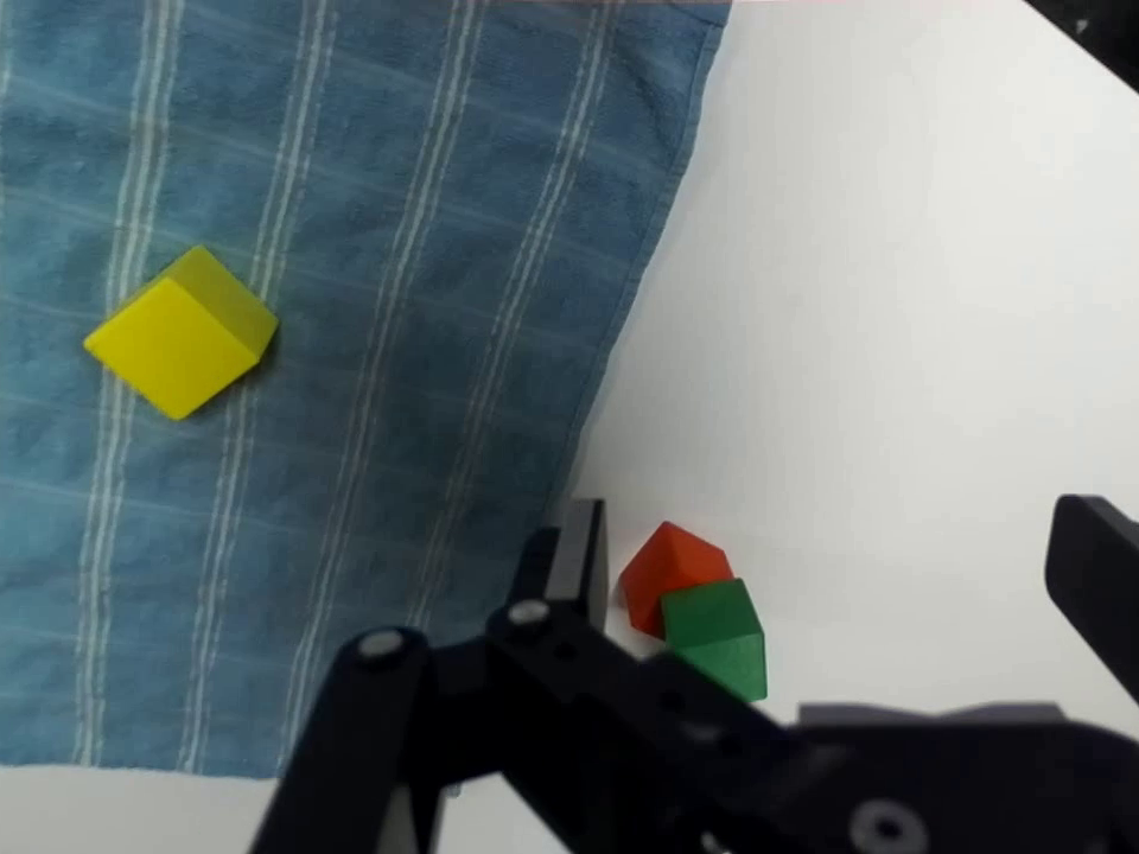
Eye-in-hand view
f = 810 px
Edge to edge, the yellow block spans 6.6 cm.
From the lens, the towel is about 40.5 cm away.
The camera depth at the yellow block is 35.1 cm.
distance from the towel at (413, 295) to the yellow block at (179, 339) is roughly 10.4 cm
